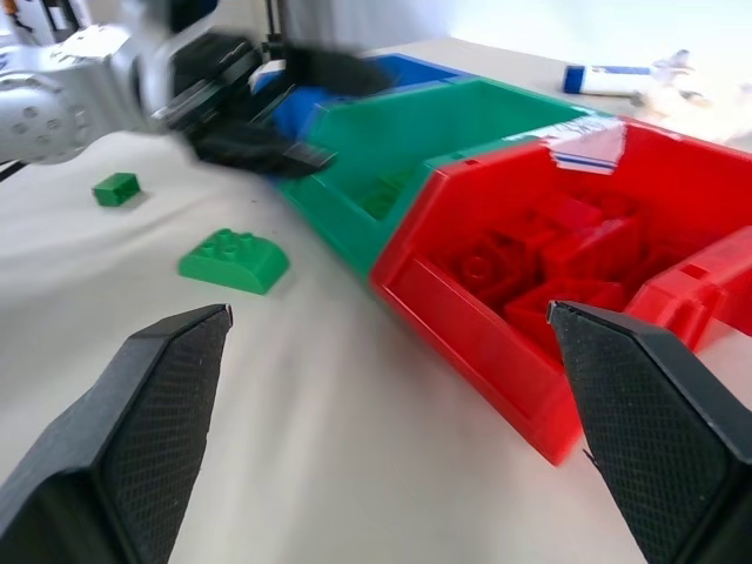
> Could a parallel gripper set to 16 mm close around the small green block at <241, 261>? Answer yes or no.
no
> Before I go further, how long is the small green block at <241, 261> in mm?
57 mm
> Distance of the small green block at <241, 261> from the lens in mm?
272 mm
